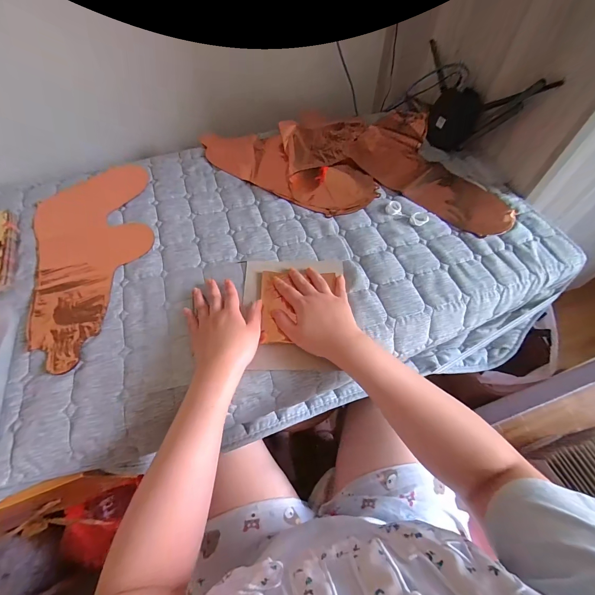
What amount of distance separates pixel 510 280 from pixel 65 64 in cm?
122.2

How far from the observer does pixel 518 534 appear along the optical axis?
26.5cm

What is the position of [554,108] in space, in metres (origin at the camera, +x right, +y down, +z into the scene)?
(0.427, -0.315, 0.487)

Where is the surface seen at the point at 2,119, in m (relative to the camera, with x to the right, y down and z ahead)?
(-0.780, -0.471, 0.775)

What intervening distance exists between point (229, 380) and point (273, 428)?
22.4 cm

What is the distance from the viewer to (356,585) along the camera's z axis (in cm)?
24.0

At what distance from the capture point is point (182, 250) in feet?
1.731

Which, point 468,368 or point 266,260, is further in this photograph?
point 468,368

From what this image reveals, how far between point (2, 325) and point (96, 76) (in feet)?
2.729

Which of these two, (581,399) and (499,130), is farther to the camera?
(581,399)

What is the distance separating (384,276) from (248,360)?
0.258 metres

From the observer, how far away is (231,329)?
1.315 ft

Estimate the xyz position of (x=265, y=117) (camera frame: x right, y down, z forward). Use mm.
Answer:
(-106, -598, 974)

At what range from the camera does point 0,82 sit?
0.750m

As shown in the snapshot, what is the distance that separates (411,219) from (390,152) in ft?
0.725

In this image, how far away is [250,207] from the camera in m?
0.584

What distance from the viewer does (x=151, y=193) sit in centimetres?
60.9

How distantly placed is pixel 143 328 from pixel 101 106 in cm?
86.5

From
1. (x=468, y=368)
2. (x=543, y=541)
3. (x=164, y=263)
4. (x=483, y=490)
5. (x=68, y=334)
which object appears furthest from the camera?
(x=468, y=368)

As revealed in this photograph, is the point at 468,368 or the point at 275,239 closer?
the point at 275,239

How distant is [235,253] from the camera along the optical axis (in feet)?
1.715

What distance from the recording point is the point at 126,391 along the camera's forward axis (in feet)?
1.306

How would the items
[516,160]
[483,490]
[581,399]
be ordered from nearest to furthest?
[483,490] → [516,160] → [581,399]
